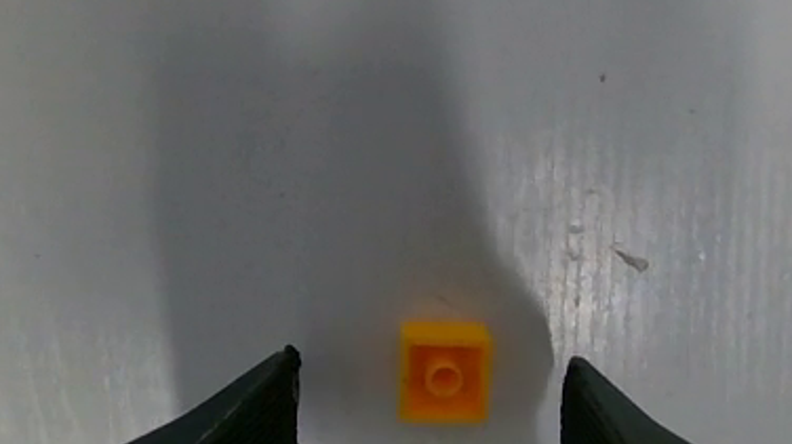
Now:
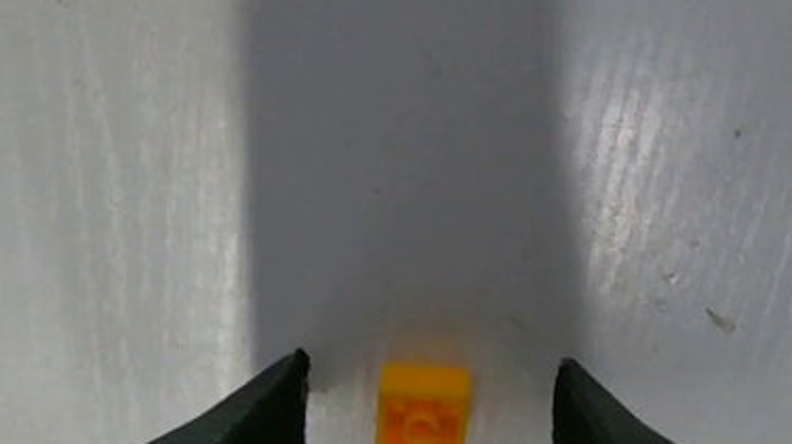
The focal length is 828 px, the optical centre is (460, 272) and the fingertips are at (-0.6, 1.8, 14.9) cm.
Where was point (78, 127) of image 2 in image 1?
out of view
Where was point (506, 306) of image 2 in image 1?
[428, 282]
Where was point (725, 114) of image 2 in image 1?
[591, 67]
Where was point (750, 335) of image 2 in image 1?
[663, 270]
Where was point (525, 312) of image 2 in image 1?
[447, 285]
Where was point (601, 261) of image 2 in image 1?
[507, 222]
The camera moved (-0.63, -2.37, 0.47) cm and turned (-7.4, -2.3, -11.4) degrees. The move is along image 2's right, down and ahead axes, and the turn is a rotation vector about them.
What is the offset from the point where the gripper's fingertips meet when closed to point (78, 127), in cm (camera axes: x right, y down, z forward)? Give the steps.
Match in image 1: out of view, so can't triangulate
Estimated depth ≈ 13.3 cm
Right of the camera = (x - centre x) * depth / focal length = (78 - 460) * 13.3 / 828 = -6.1 cm
Down from the camera = (y - centre y) * depth / focal length = (127 - 272) * 13.3 / 828 = -2.3 cm
From the fingertips = (right, down, depth) - fingertips = (-6.1, -2.3, 13.3) - (-0.6, 1.8, 14.9) = (-5.5, -4.1, -1.6) cm
Between the fingers? no
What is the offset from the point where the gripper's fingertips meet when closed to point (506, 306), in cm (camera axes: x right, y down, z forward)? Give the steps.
Match in image 1: (428, 282)
Lens distortion: small
Without the rotation = (428, 282) rotated by (7.4, 2.3, 11.4) degrees = (470, 172)
Disparity in y = 172 - 306 = -134 px
Pixels from centre = 172 - 272 = -100 px
Depth = (focal length * move down - pixels from centre * move ahead) / disparity = (828 * (-2.37) - (-100) * 0.47) / (-134) = (-1962.36 - (-47)) / (-134) = -1915.36 / (-134) = 14.3 cm
Right of the camera = (x - centre x) * depth / focal length = (506 - 460) * 14.3 / 828 = 0.8 cm
Down from the camera = (y - centre y) * depth / focal length = (306 - 272) * 14.3 / 828 = 0.6 cm
From the fingertips = (right, down, depth) - fingertips = (0.8, 0.6, 14.3) - (-0.6, 1.8, 14.9) = (1.4, -1.2, -0.6) cm
Between the fingers? maybe
